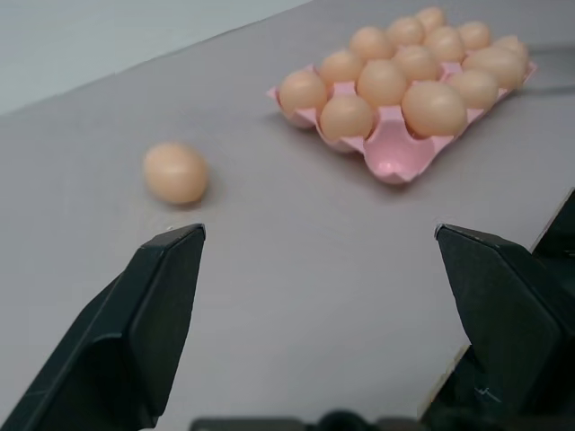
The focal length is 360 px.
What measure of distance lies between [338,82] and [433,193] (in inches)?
4.46

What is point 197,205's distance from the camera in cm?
23.5

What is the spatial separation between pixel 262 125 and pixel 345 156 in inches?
2.91

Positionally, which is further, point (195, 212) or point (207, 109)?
point (207, 109)

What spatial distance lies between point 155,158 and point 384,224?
14.8cm

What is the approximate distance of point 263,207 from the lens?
235 mm

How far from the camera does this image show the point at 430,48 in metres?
0.308

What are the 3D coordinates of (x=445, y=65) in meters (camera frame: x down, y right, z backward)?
(-0.130, 0.134, -0.300)

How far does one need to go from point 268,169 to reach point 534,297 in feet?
0.689

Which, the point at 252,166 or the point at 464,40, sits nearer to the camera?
the point at 252,166

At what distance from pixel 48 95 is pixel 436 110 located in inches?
12.77

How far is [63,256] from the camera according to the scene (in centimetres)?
20.6

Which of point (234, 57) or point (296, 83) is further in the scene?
point (234, 57)

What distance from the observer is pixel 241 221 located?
227 mm

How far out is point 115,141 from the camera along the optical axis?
0.273 meters

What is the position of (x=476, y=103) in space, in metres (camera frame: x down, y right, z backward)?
(-0.084, 0.140, -0.262)

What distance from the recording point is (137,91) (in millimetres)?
320

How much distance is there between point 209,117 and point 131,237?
130 millimetres

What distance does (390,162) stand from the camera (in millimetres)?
260

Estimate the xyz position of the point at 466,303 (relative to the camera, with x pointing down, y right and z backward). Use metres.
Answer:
(0.022, 0.045, -0.088)

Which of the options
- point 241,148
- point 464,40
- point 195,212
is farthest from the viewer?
point 464,40

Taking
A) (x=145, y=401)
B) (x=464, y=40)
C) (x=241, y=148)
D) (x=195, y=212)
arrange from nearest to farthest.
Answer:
(x=145, y=401)
(x=195, y=212)
(x=241, y=148)
(x=464, y=40)

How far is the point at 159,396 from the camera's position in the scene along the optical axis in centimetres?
7.0
